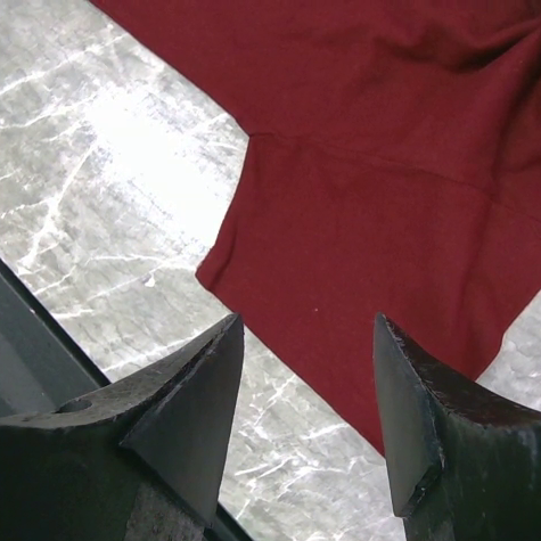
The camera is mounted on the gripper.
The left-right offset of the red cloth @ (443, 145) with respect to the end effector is 7.8 cm right.
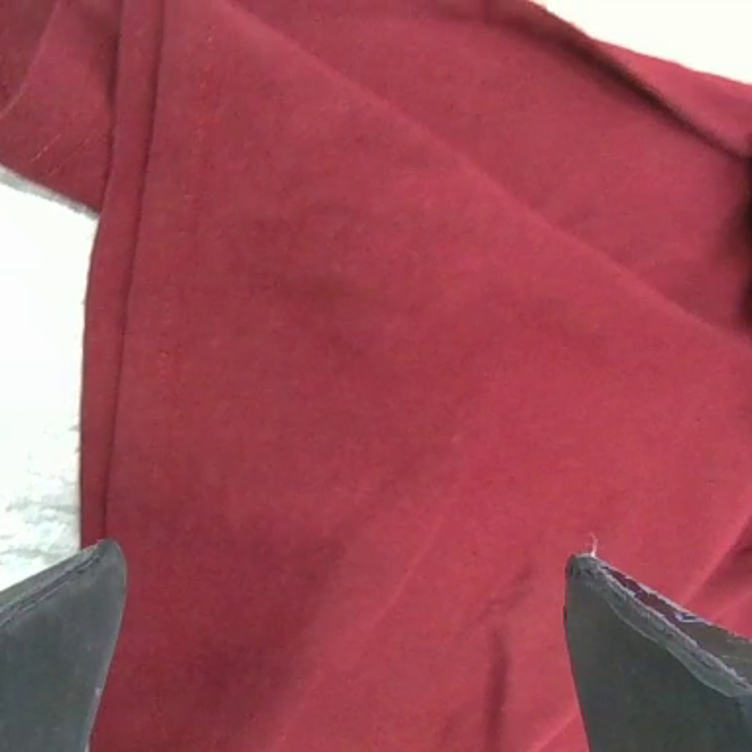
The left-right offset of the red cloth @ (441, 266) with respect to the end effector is 3.0 cm right.
